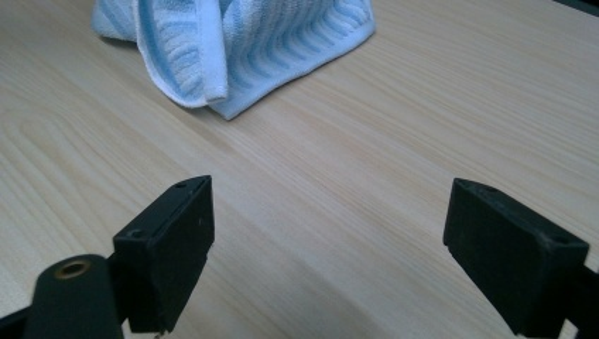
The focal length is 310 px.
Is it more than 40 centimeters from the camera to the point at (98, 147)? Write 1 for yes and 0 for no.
0
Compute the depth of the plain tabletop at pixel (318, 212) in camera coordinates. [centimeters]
It's roughly 15.7 centimeters from the lens.
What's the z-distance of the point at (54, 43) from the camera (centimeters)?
It's roughly 21.0 centimeters from the lens.
